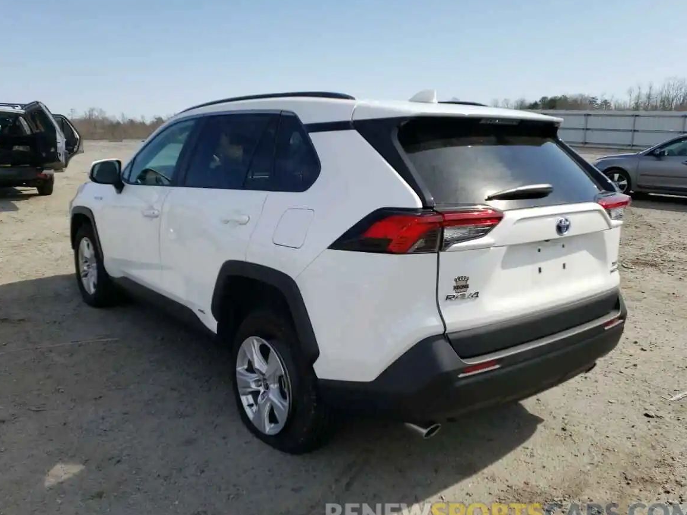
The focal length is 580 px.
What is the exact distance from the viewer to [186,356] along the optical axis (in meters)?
4.44

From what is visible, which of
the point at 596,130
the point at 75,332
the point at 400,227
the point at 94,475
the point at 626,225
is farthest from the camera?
the point at 596,130

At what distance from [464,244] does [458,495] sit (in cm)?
127

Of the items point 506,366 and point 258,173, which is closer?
point 506,366

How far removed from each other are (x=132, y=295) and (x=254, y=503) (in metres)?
2.48

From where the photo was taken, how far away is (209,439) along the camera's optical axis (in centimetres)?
330

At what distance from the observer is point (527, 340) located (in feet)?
8.90

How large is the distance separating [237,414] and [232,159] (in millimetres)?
1564

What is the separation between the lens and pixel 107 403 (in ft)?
12.1

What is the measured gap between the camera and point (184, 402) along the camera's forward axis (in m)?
3.72

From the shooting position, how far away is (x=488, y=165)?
2.76 meters

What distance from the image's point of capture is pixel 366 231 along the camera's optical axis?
2.52 metres

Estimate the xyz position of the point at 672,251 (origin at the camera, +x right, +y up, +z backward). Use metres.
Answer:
(4.51, 0.08, -8.06)

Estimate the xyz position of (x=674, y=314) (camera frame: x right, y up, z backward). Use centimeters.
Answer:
(309, -53, -549)

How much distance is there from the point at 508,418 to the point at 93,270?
156 inches

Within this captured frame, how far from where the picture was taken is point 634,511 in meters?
2.74

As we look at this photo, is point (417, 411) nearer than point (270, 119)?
Yes

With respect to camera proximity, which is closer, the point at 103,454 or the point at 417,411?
the point at 417,411

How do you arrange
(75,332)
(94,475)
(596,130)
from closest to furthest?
(94,475)
(75,332)
(596,130)

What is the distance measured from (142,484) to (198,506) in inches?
14.1

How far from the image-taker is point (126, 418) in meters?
3.52

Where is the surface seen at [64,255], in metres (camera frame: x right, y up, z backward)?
(-3.66, 0.03, -7.61)

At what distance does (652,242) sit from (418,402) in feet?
24.6
